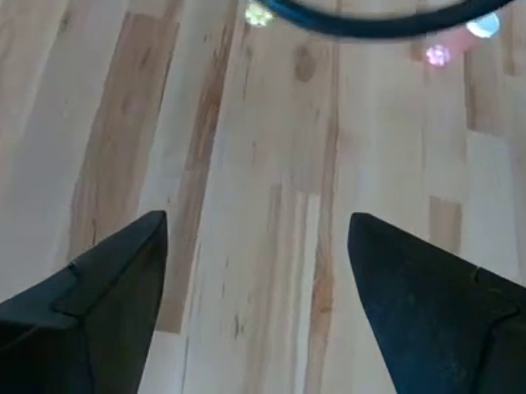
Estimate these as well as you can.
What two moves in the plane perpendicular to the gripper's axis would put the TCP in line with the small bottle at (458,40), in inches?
Right by 7 inches, up by 1 inch.

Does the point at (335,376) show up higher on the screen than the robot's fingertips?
No.

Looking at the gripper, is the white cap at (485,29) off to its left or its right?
Right.

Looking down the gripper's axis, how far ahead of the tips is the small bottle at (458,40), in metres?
0.27 metres.

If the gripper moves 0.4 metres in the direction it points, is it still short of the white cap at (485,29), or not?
No.

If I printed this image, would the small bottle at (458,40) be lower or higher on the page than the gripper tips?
The small bottle at (458,40) is higher in the image.

